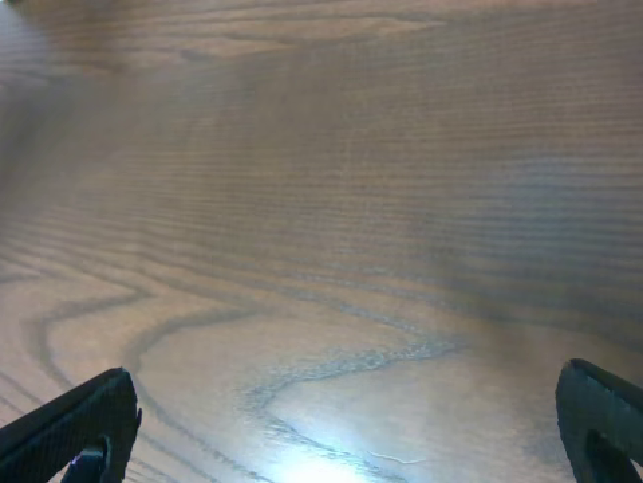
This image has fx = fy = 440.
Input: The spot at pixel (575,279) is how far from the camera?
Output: 18.0 centimeters
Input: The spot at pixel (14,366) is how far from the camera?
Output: 31.5 centimeters
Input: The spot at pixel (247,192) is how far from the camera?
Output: 27.2 centimeters
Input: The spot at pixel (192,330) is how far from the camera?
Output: 25.8 centimeters
